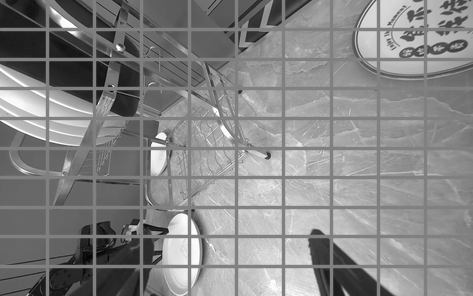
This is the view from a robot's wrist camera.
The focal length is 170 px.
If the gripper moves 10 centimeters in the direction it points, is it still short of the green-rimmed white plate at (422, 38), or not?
Yes

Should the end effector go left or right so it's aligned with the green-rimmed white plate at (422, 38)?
Right

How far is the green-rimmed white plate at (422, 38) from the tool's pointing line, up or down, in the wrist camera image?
10.7 centimeters up

